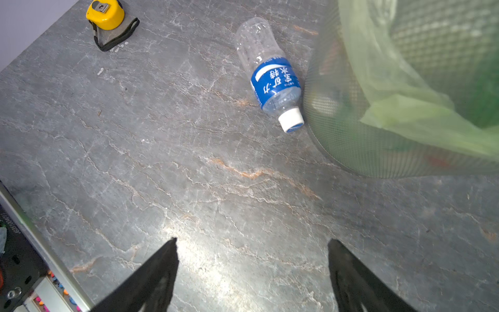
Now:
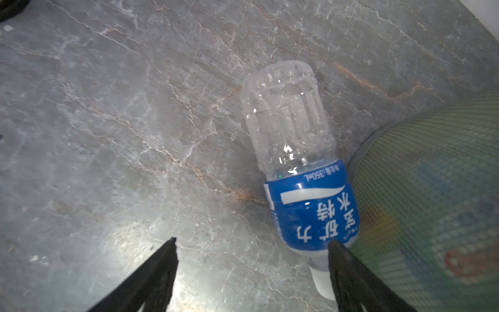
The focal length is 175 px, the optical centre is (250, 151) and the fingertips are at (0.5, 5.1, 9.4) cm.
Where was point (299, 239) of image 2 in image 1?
[264, 92]
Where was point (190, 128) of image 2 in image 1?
[212, 72]
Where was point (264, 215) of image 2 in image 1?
[256, 111]
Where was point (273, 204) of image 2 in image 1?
[253, 86]
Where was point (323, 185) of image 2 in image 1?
[271, 63]
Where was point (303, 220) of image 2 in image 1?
[265, 82]
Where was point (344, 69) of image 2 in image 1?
[300, 27]
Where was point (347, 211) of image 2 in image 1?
[285, 74]
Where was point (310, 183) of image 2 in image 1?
[265, 64]
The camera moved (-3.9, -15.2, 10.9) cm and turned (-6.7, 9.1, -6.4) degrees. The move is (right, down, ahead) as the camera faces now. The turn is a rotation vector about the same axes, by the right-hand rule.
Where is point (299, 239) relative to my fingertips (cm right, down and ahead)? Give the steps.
Same point in image 1: (264, 92)
Lens distortion: small, but non-square pixels can throw off triangulation
Estimated depth ≈ 11.4 cm
Right of the camera ≈ 3.2 cm
Down from the camera ≈ 5.3 cm
From the fingertips = (right, down, depth) − fingertips = (3.2, 5.3, 11.4) − (0.5, 5.1, 9.4) = (2.7, 0.2, 2.0) cm
Would the fingertips close on that exact spot? no
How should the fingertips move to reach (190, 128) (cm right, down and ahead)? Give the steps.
Same point in image 1: (212, 72)
Lens distortion: small, but non-square pixels can throw off triangulation
Estimated depth ≈ 16.7 cm
Right of the camera = (x − centre x) × depth ÷ focal length = (190 − 250) × 16.7 ÷ 175 = -5.7 cm
Down from the camera = (y − centre y) × depth ÷ focal length = (128 − 151) × 16.7 ÷ 175 = -2.2 cm
From the fingertips = (right, down, depth) − fingertips = (-5.7, -2.2, 16.7) − (0.5, 5.1, 9.4) = (-6.2, -7.3, 7.3) cm
Would the fingertips close on that exact spot? no
